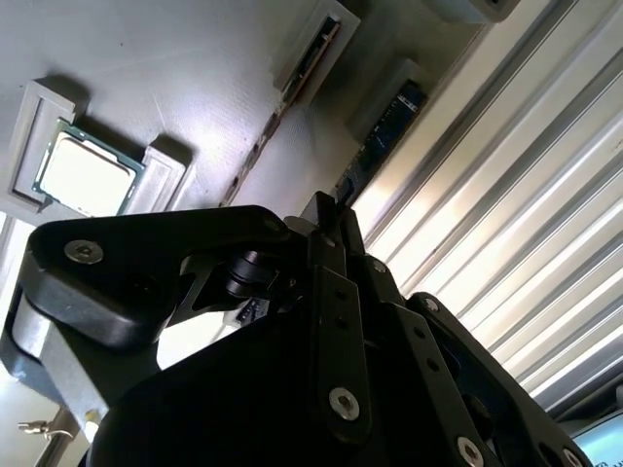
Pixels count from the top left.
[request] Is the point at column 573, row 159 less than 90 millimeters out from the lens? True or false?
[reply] False.
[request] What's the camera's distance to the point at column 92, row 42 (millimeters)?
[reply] The point at column 92, row 42 sits about 149 millimeters away.
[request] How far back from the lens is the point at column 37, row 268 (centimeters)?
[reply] Its depth is about 6.6 centimeters.
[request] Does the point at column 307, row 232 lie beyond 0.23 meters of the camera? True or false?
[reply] False.
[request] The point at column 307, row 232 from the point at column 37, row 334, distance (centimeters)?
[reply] That's roughly 7.4 centimeters.
